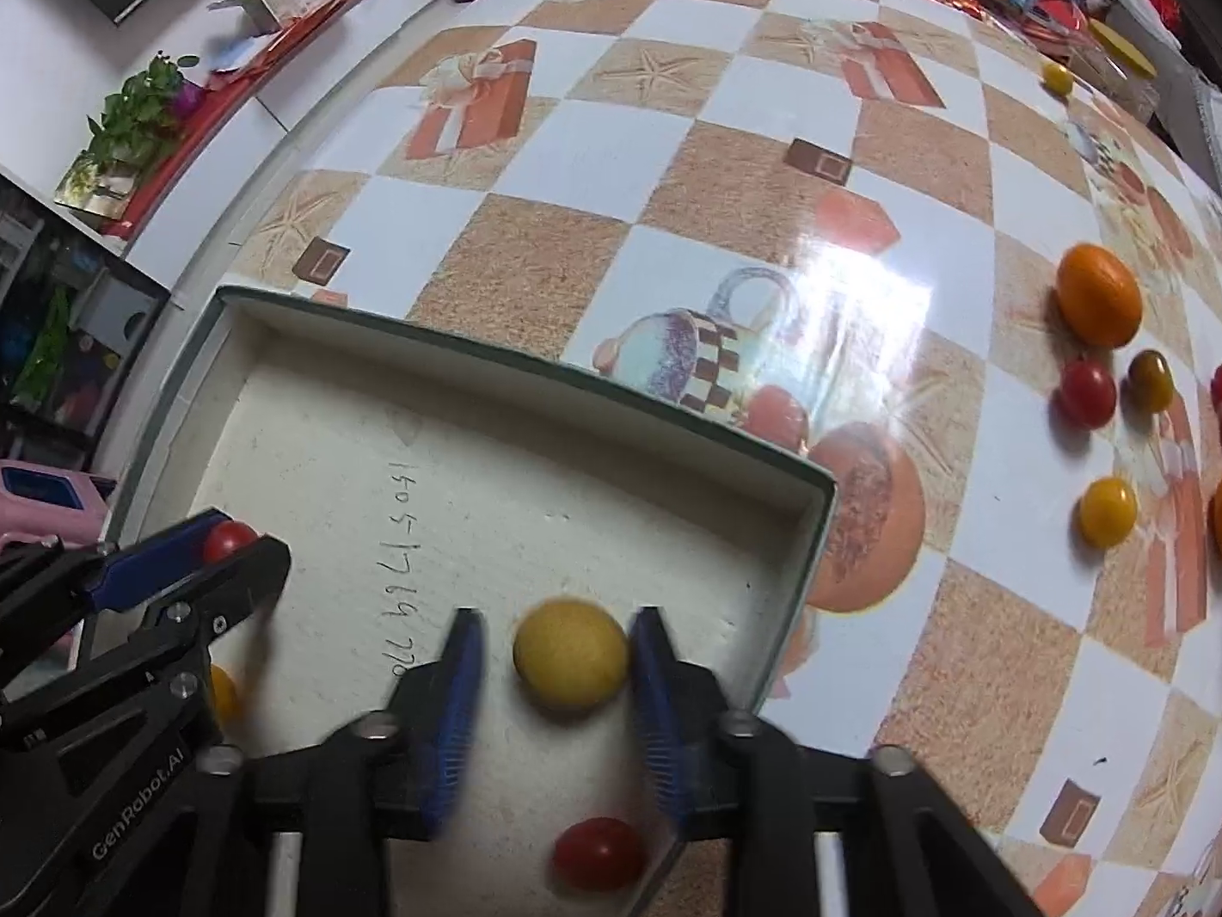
Before I pick it up, is the dull yellow round fruit at pixel (569, 643) wider than 1 centimetre?
a: Yes
b: No
a
depth from camera for the box at pixel (359, 438)
a: 16.2 centimetres
b: 7.1 centimetres
c: 10.7 centimetres
a
